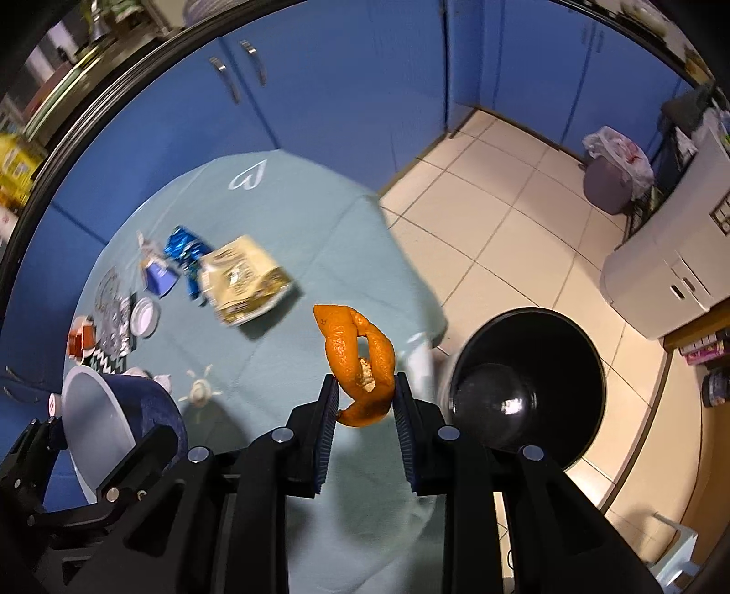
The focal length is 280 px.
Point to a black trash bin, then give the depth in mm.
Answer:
(529, 389), 457 mm

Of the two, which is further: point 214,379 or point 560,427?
point 560,427

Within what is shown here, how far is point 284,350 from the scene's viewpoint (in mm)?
189

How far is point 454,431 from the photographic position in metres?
0.077

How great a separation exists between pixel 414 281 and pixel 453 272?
66.6cm

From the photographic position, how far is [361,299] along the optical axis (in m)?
0.192

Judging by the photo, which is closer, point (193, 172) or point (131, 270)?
point (131, 270)

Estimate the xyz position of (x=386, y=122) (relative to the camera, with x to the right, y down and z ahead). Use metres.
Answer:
(0.064, -0.554, 0.694)

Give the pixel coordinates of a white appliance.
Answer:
[666,273]

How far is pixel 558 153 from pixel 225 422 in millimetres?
1471

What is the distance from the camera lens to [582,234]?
776mm

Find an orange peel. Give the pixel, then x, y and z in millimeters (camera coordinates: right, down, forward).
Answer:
(358, 360), at (-2, 20, 111)

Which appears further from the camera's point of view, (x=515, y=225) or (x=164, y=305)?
(x=515, y=225)

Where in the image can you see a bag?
[638,167]

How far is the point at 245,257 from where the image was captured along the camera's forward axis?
7.67 inches

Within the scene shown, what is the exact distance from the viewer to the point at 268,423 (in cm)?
17.3

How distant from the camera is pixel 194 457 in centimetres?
6.1

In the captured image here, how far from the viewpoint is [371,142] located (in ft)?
2.334

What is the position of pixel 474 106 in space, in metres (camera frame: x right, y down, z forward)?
(0.523, -0.973, 1.005)

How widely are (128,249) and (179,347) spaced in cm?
20.9

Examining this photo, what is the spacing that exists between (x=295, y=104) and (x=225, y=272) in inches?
18.66
